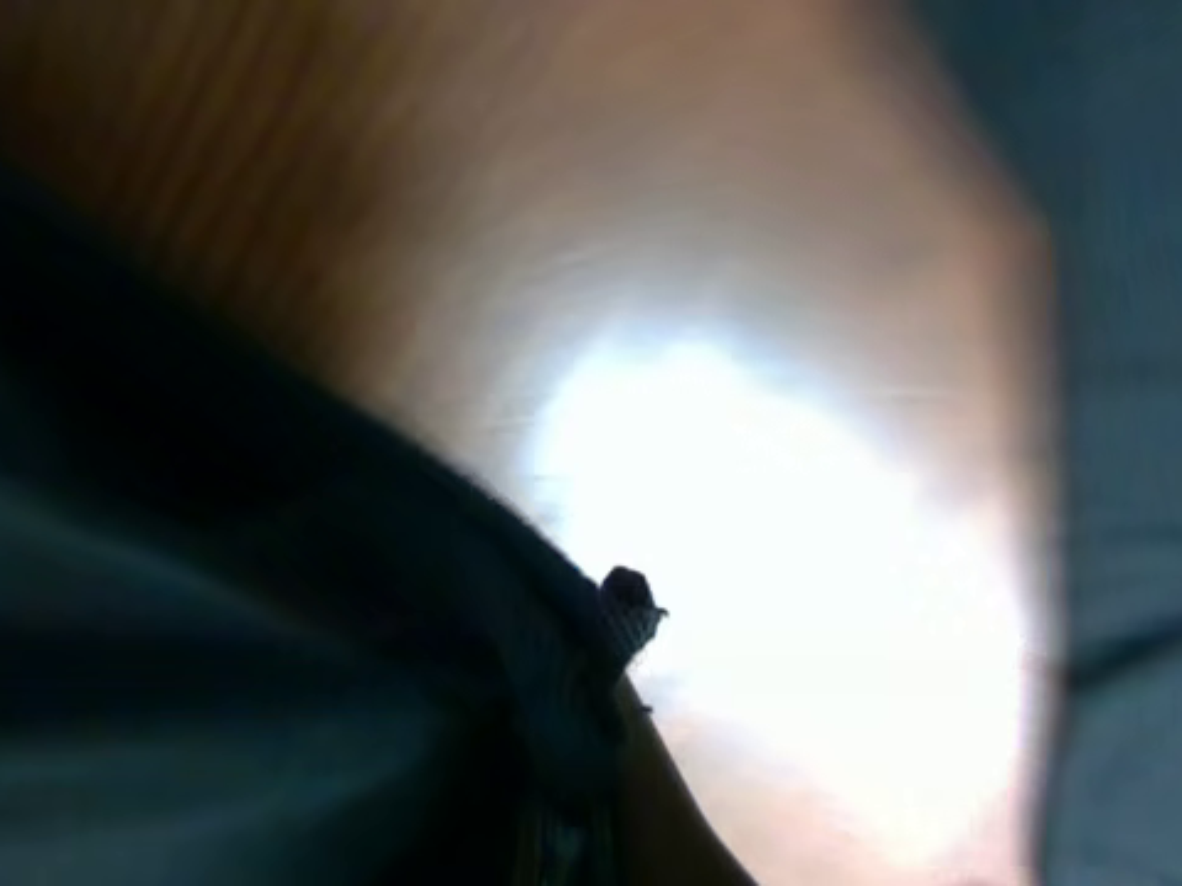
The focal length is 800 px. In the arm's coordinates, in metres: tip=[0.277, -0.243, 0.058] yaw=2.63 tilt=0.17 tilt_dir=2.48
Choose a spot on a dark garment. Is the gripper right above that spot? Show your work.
Dark garment: at (1168, 109)
Going straight down, the gripper lands at: (505, 452)
Gap right in the image: about 0.128 m
Gap up in the image: about 0.064 m
Image right, in the arm's axes = (cos(yaw), sin(yaw)) = (cos(2.63), sin(2.63)) = (-0.872, 0.490)
Image up, in the arm's axes = (-sin(yaw), cos(yaw)) = (-0.490, -0.872)
Move = gap right * image right + gap up * image up = 0.128 * (-0.872, 0.490) + 0.064 * (-0.490, -0.872) = (-0.143, 0.007) m
Goal = tip + move = (0.277, -0.243) + (-0.143, 0.007) = (0.134, -0.236) m
Distance to move = sqrt((-0.143)^2 + 0.007^2) = 0.143 m
Lined up (within 0.02 m)? 0.143 >= 0.02, so no
